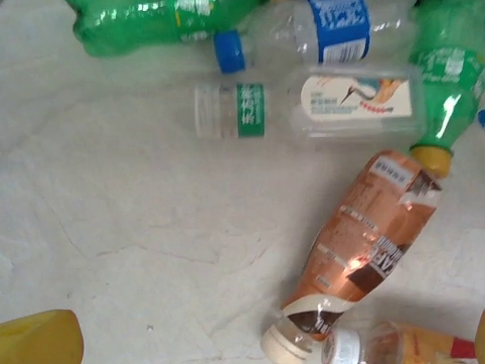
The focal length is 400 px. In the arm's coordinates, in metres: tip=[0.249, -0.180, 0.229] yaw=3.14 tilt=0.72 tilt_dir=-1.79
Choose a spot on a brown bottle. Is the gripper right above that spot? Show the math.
Brown bottle: pixel (361, 242)
Spot straight below the gripper: (225, 296)
Error right in the picture ≈ 0.083 m
Error up in the picture ≈ 0.035 m
Picture right, in the arm's axes = (cos(yaw), sin(yaw)) = (cos(3.14), sin(3.14)) = (-1.000, 0.002)
Picture up, in the arm's axes = (-sin(yaw), cos(yaw)) = (-0.002, -1.000)
Move = error right × picture right + error up × picture up = 0.083 × (-1.000, 0.002) + 0.035 × (-0.002, -1.000) = (-0.083, -0.035) m
Goal = tip + move = (0.249, -0.180) + (-0.083, -0.035) = (0.166, -0.215) m
Length of the move = √((-0.083)² + (-0.035)²) = 0.090 m
Lined up (within 0.02 m)? 0.090 ≥ 0.02, so no
